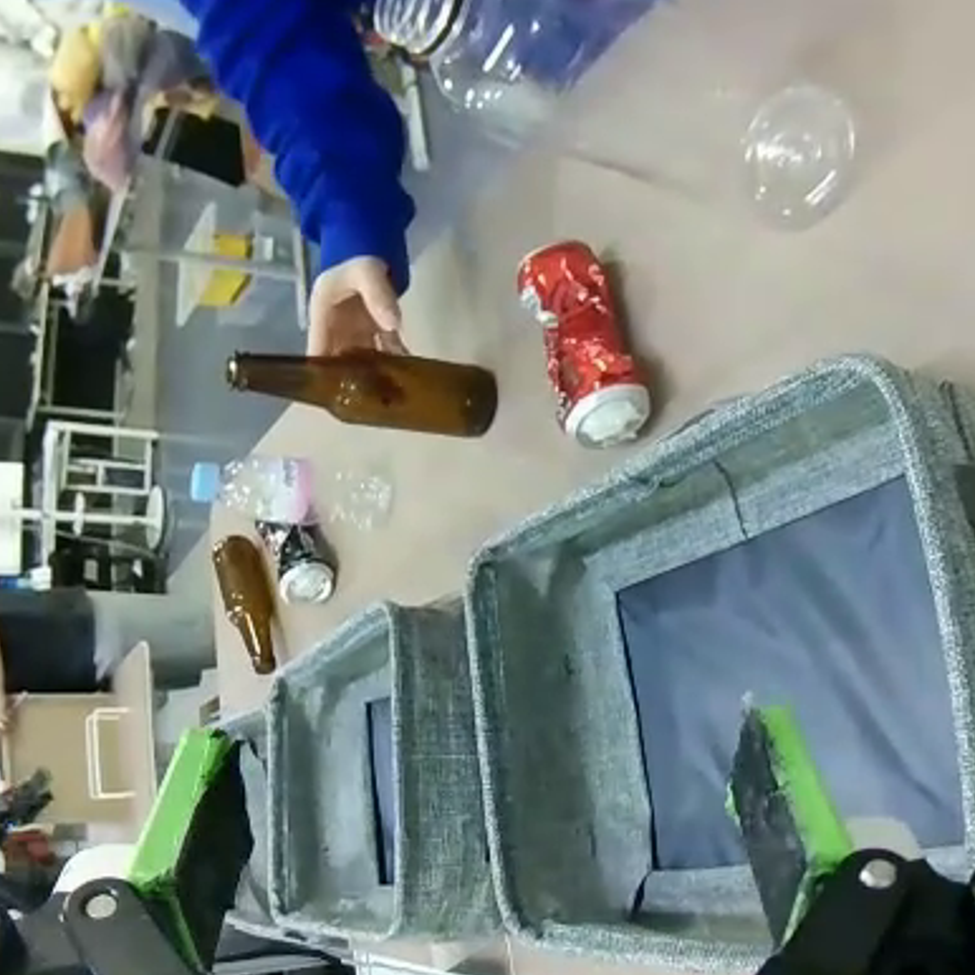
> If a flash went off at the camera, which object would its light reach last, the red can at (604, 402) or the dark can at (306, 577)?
the dark can
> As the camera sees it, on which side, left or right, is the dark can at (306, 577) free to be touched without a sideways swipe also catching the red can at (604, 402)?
left
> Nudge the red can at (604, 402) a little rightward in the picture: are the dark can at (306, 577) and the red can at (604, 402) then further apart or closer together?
further apart
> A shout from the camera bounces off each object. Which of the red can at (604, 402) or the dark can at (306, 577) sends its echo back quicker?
the red can
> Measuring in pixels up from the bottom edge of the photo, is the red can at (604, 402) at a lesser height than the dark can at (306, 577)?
no
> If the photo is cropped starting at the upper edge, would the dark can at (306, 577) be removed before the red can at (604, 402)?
no
